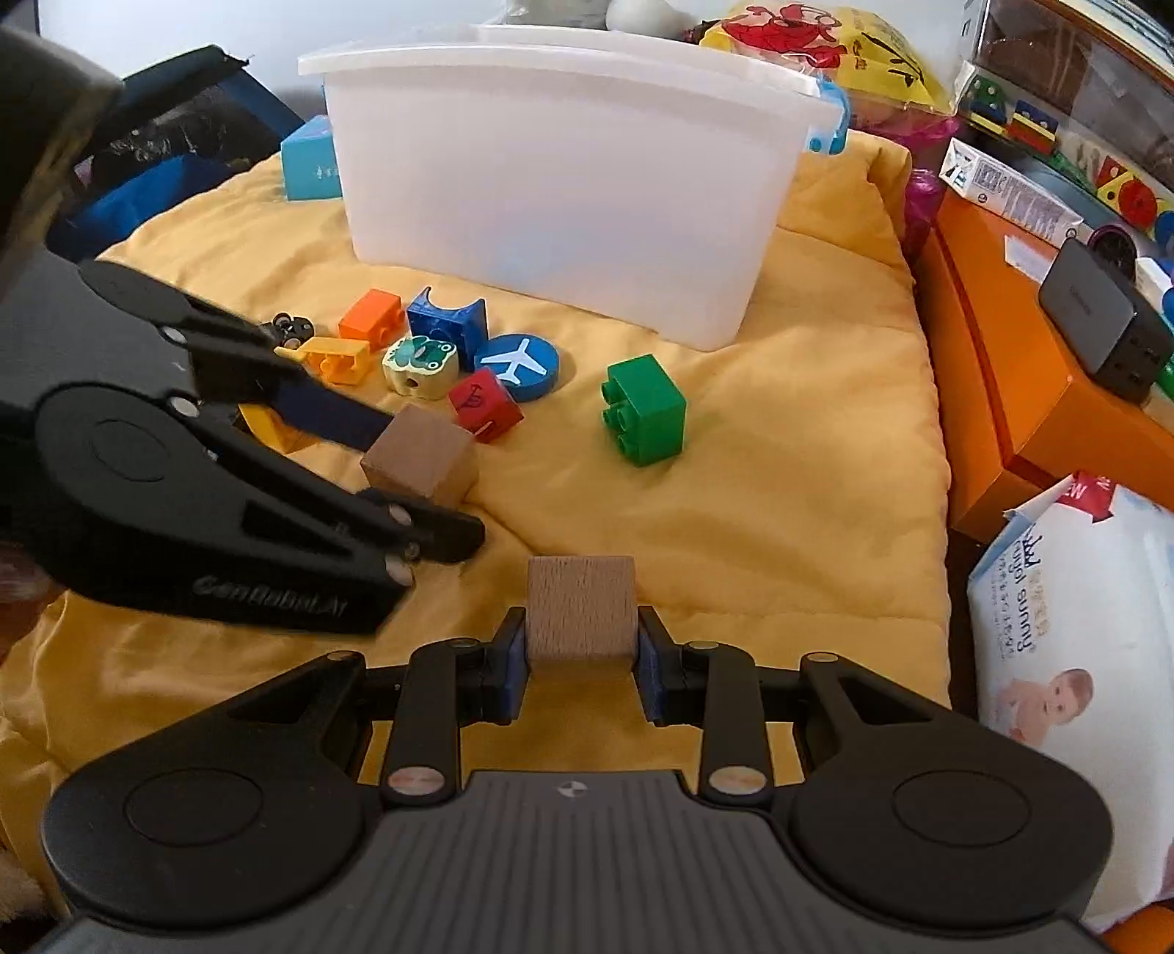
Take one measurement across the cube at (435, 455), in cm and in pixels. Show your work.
Physical size ~ 3.5 cm
Opposite edges: (377, 440), (476, 467)
Size in the image = sqrt((476 - 377)**2 + (467 - 440)**2) = 103 px
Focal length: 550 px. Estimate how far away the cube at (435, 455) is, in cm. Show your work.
Distance from the camera = focal length * physical size / size in the image = 550 * 3.5 / 103 = 18.7 cm
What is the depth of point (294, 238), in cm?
29.6
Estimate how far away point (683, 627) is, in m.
0.167
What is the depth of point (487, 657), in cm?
9.9
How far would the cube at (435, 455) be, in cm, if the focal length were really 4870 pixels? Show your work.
Distance from the camera = focal length * physical size / size in the image = 4870 * 3.5 / 103 = 165.5 cm
